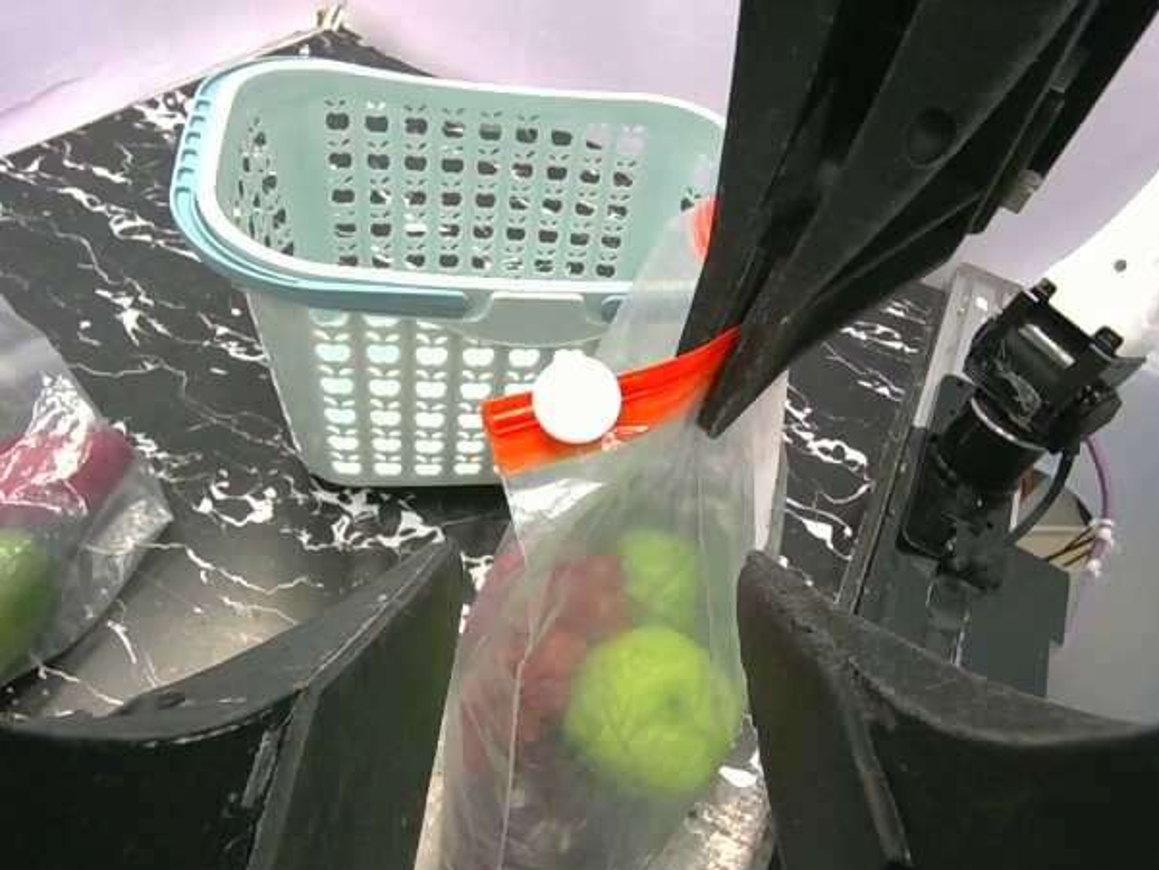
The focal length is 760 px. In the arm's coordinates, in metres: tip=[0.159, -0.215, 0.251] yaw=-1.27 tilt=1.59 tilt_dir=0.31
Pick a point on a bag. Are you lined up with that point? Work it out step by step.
Bag: at (83, 510)
Going straight down, the gripper lands at: (573, 621)
Gap right in the image ~ -0.209 m
Gap up in the image ~ 0.133 m
Image right, in the arm's axes = (cos(yaw), sin(yaw)) = (cos(-1.27), sin(-1.27)) = (0.296, -0.955)
Image up, in the arm's axes = (-sin(yaw), cos(yaw)) = (0.955, 0.296)
Move = gap right * image right + gap up * image up = -0.209 * (0.296, -0.955) + 0.133 * (0.955, 0.296) = (0.065, 0.239) m
Goal = tip + move = (0.159, -0.215) + (0.065, 0.239) = (0.224, 0.024) m
Length of the move = sqrt(0.065**2 + 0.239**2) = 0.248 m
Lined up (within 0.02 m)? 0.248 >= 0.02, so no
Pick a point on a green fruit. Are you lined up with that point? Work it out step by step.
Green fruit: at (662, 589)
Going straight down, the gripper lands at: (573, 621)
Gap right in the image ~ 0.023 m
Gap up in the image ~ 0.018 m
Image right, in the arm's axes = (cos(yaw), sin(yaw)) = (cos(-1.27), sin(-1.27)) = (0.296, -0.955)
Image up, in the arm's axes = (-sin(yaw), cos(yaw)) = (0.955, 0.296)
Move = gap right * image right + gap up * image up = 0.023 * (0.296, -0.955) + 0.018 * (0.955, 0.296) = (0.024, -0.017) m
Goal = tip + move = (0.159, -0.215) + (0.024, -0.017) = (0.183, -0.232) m
Length of the move = sqrt(0.024**2 + (-0.017)**2) = 0.029 m
Lined up (within 0.02 m)? 0.029 >= 0.02, so no
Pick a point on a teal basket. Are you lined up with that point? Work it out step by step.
Teal basket: at (427, 236)
Going straight down, the gripper lands at: (573, 621)
Gap right in the image ~ -0.085 m
Gap up in the image ~ 0.357 m
Image right, in the arm's axes = (cos(yaw), sin(yaw)) = (cos(-1.27), sin(-1.27)) = (0.296, -0.955)
Image up, in the arm's axes = (-sin(yaw), cos(yaw)) = (0.955, 0.296)
Move = gap right * image right + gap up * image up = -0.085 * (0.296, -0.955) + 0.357 * (0.955, 0.296) = (0.316, 0.187) m
Goal = tip + move = (0.159, -0.215) + (0.316, 0.187) = (0.475, -0.028) m
Length of the move = sqrt(0.316**2 + 0.187**2) = 0.367 m
Lined up (within 0.02 m)? 0.367 >= 0.02, so no
